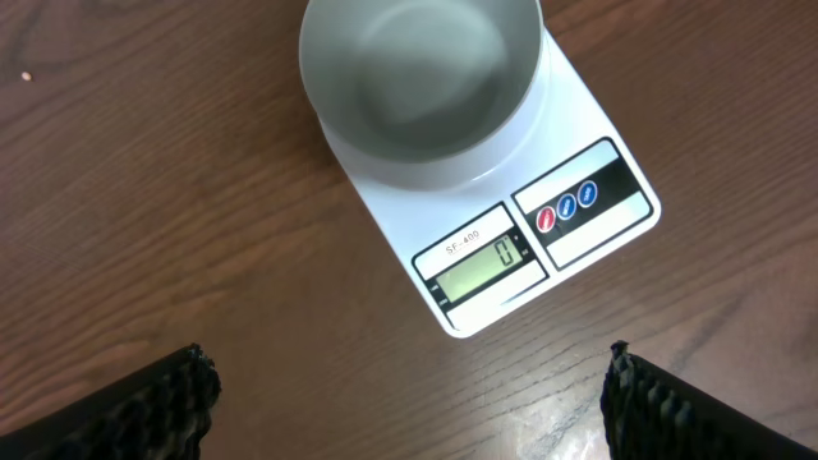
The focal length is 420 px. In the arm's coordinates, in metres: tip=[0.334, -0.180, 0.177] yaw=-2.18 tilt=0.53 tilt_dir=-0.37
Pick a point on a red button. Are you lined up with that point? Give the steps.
Red button: at (546, 217)
Going straight down, the gripper lands at: (445, 301)
Gap right in the image ≈ 0.061 m
Gap up in the image ≈ 0.052 m
Image right, in the arm's axes = (cos(yaw), sin(yaw)) = (cos(-2.18), sin(-2.18)) = (-0.572, -0.820)
Image up, in the arm's axes = (-sin(yaw), cos(yaw)) = (0.820, -0.572)
Move = gap right * image right + gap up * image up = 0.061 * (-0.572, -0.820) + 0.052 * (0.820, -0.572) = (0.008, -0.080) m
Goal = tip + move = (0.334, -0.180) + (0.008, -0.080) = (0.342, -0.260) m
Length of the move = sqrt(0.008^2 + (-0.080)^2) = 0.080 m
Lined up (within 0.02 m)? 0.080 >= 0.02, so no
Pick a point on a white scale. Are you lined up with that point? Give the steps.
White scale: at (495, 237)
Going straight down, the gripper lands at: (445, 301)
Gap right in the image ≈ 0.030 m
Gap up in the image ≈ 0.041 m
Image right, in the arm's axes = (cos(yaw), sin(yaw)) = (cos(-2.18), sin(-2.18)) = (-0.572, -0.820)
Image up, in the arm's axes = (-sin(yaw), cos(yaw)) = (0.820, -0.572)
Move = gap right * image right + gap up * image up = 0.030 * (-0.572, -0.820) + 0.041 * (0.820, -0.572) = (0.016, -0.048) m
Goal = tip + move = (0.334, -0.180) + (0.016, -0.048) = (0.350, -0.228) m
Length of the move = sqrt(0.016^2 + (-0.048)^2) = 0.051 m
Lined up (within 0.02 m)? 0.051 >= 0.02, so no
